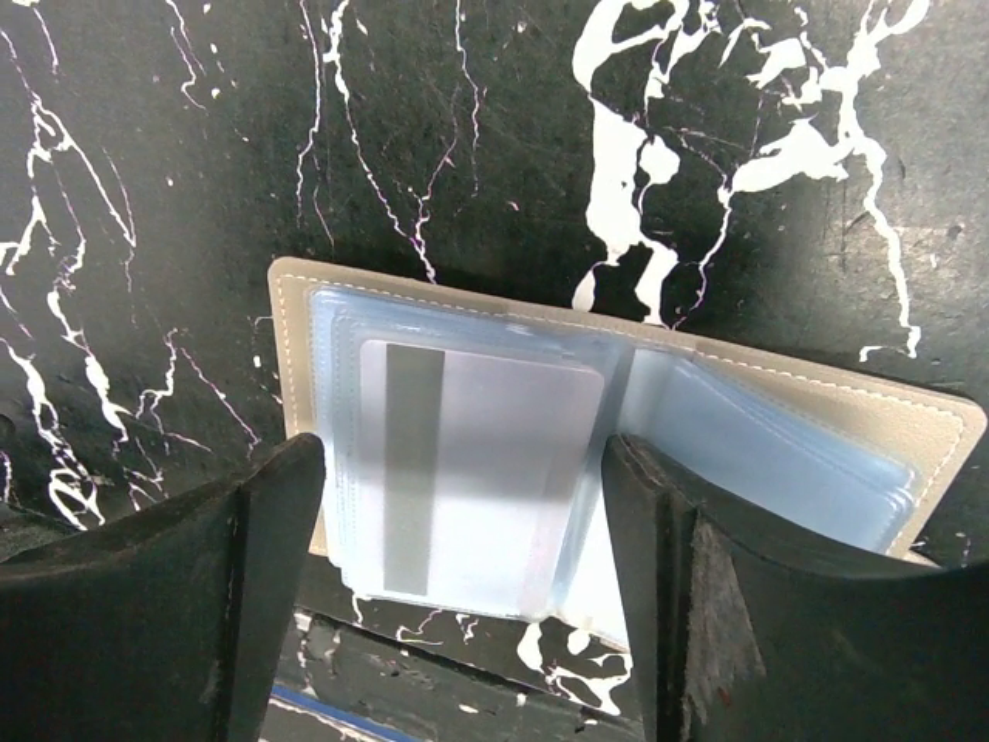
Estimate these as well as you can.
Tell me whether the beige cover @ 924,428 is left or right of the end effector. Right
